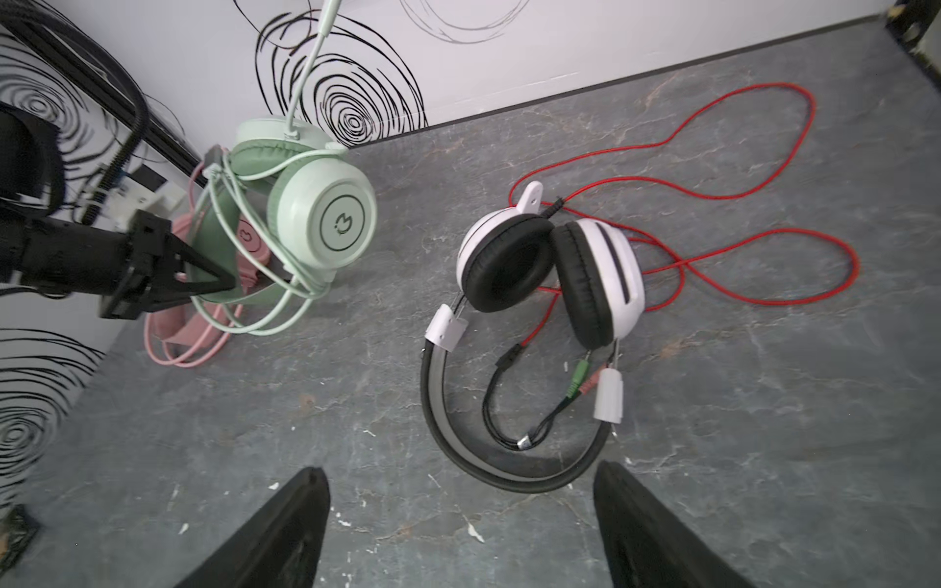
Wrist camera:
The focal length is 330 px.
In the direction the gripper is pointing, how far off is the white-and-black headset located at x=514, y=243?
The white-and-black headset located at x=514, y=243: 19.7 centimeters.
In the direction the gripper is pointing, how far off is the mint-green headset located at x=285, y=162?
The mint-green headset located at x=285, y=162: 24.8 centimeters.
Figure out whether the white-and-black headset located at x=514, y=243 lies left or right of the hand.
Easy: right.
Report the horizontal and vertical correction that brings the gripper in line with the mint-green headset located at x=285, y=162.
Move 15.0 centimeters left and 5.2 centimeters up.
